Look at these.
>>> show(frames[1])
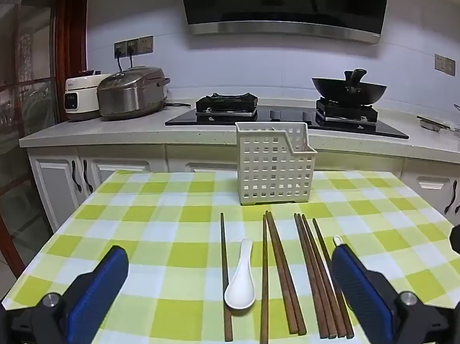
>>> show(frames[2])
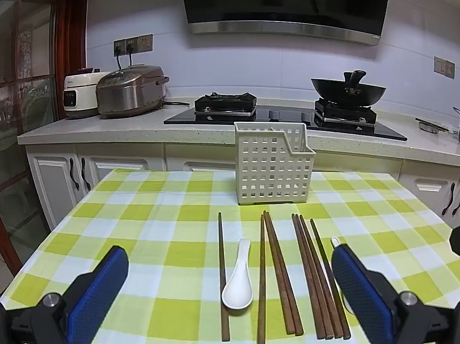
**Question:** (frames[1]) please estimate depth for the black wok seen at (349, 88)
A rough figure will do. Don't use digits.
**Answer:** Seventy-one centimetres.

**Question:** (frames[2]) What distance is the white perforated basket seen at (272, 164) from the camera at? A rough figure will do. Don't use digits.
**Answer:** Forty-four centimetres.

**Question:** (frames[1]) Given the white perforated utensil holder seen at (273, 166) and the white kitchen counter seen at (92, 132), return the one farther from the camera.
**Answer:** The white kitchen counter.

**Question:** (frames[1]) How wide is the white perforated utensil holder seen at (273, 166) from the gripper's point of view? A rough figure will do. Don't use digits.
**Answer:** Fifteen centimetres.

